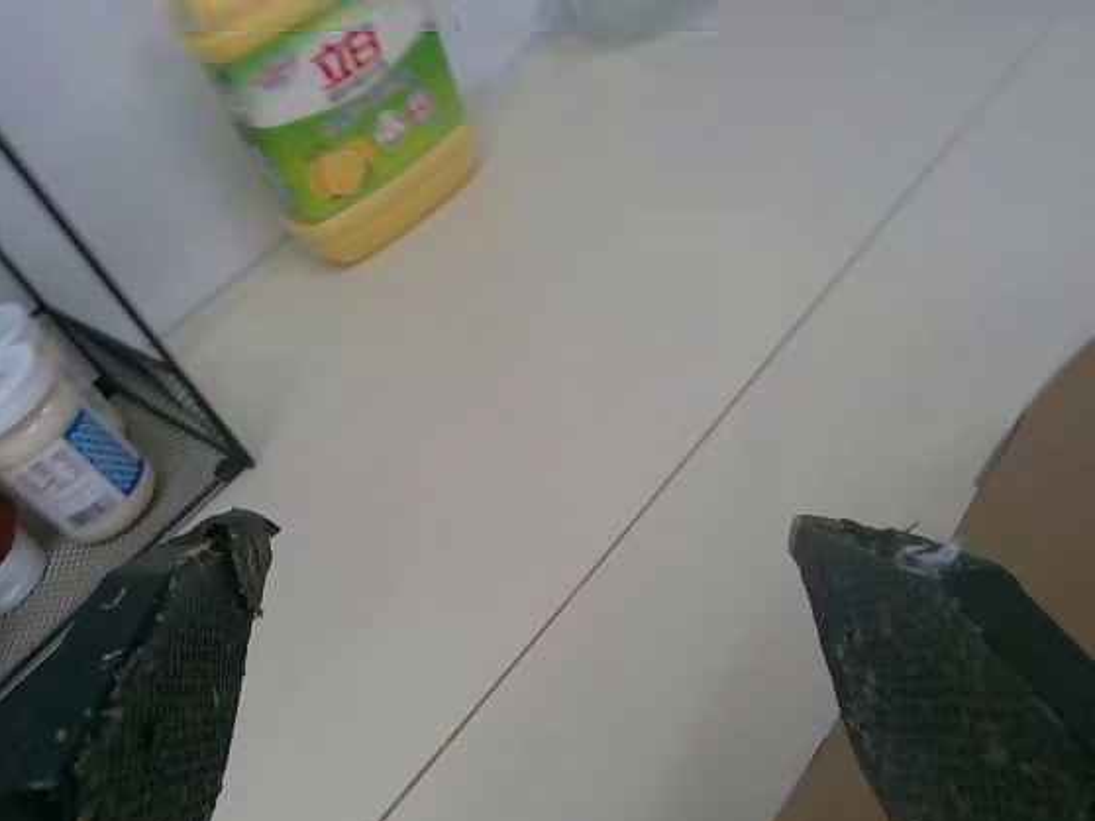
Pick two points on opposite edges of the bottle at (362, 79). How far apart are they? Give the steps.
Physical size ≈ 13.9 cm
Edge pixels: (248, 142), (440, 37)
Size in pixels = √((440 − 248)² + (142 − 37)²) = 219 px
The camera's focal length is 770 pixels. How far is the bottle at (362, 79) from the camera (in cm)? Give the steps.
Depth = focal length × physical size / size in pixels = 770 × 13.9 / 219 = 48.9 cm
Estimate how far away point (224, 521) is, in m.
0.094
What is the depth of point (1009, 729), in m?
0.064
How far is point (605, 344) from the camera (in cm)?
37.9
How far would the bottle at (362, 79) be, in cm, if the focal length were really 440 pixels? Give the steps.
Depth = focal length × physical size / size in pixels = 440 × 13.9 / 219 = 27.9 cm
